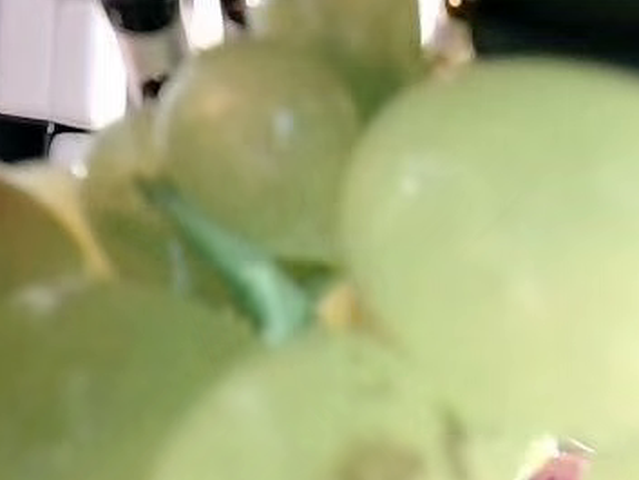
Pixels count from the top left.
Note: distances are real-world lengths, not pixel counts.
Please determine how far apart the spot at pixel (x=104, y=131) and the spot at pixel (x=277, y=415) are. 5 cm
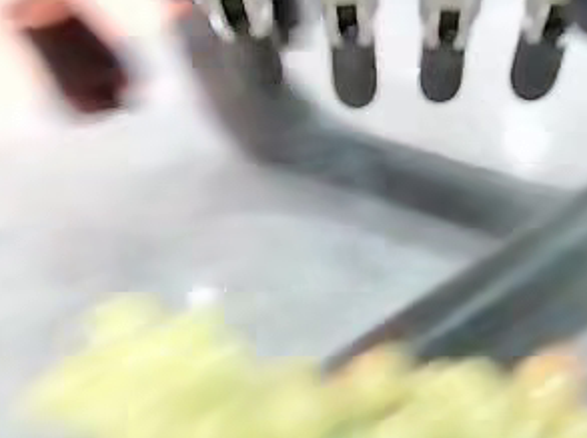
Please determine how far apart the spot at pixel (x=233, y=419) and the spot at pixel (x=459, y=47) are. 14 cm
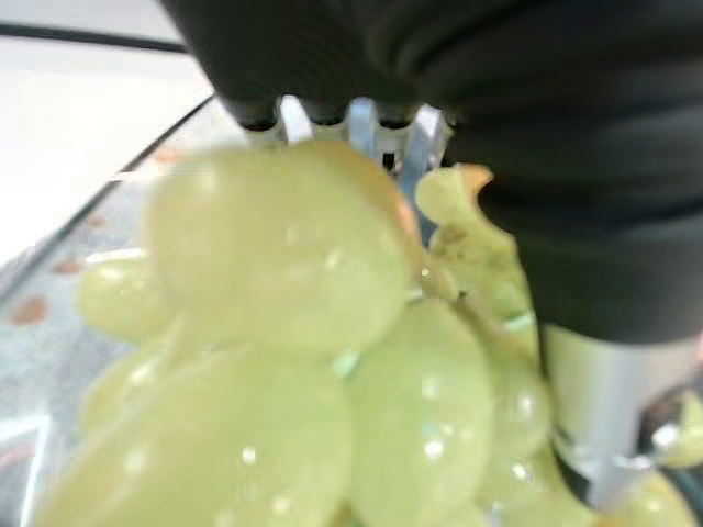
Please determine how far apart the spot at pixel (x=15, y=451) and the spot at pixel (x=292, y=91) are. 50 cm
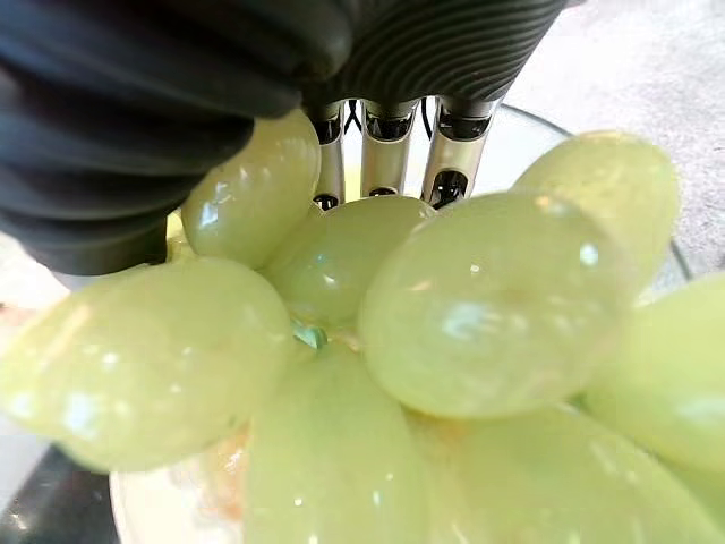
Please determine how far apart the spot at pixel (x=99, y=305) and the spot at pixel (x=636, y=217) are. 10 cm
